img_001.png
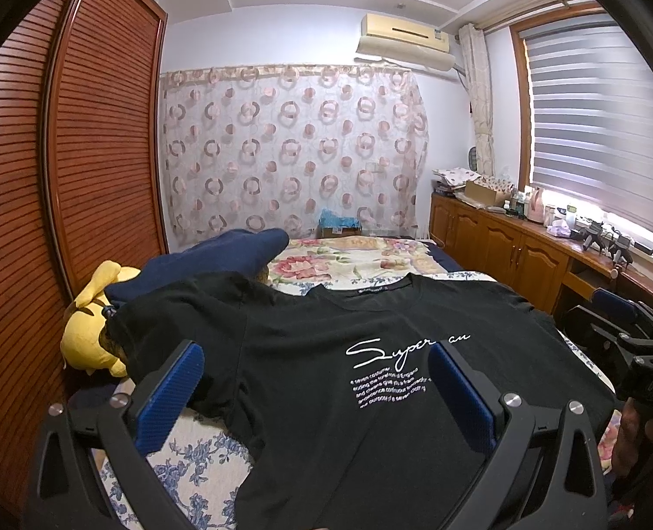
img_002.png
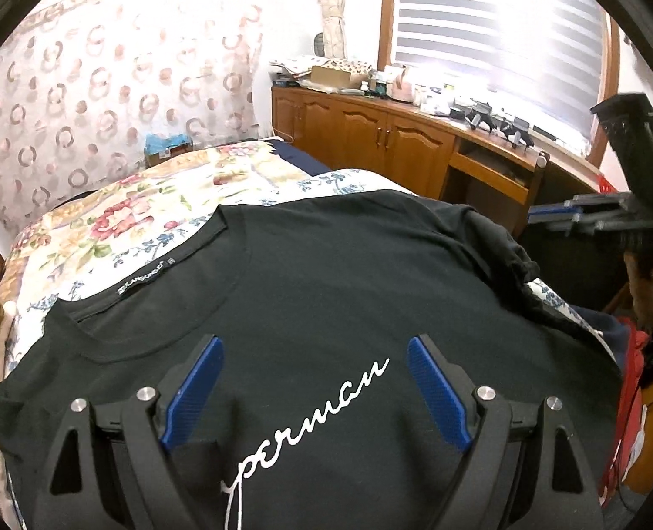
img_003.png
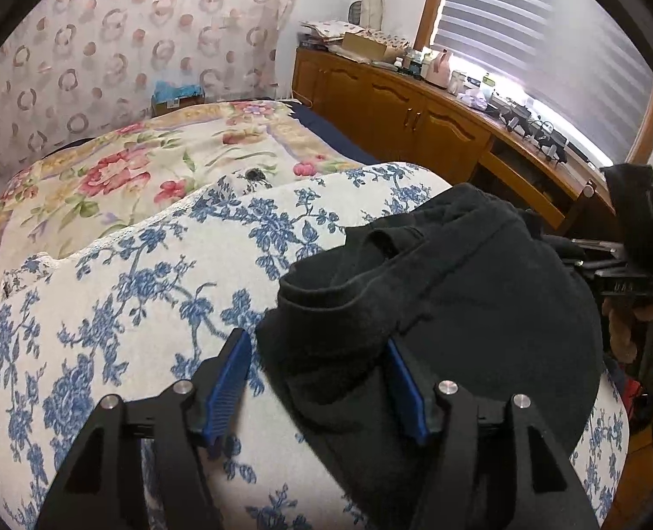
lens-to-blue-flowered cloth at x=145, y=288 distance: 13.0 cm.
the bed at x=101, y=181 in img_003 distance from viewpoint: 56.7 cm.
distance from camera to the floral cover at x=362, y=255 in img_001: 142.5 cm.
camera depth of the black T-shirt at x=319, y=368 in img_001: 28.6 cm.
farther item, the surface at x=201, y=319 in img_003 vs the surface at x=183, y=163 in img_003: The surface at x=183, y=163 in img_003.
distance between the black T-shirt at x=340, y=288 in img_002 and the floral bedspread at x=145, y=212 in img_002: 87.7 cm.
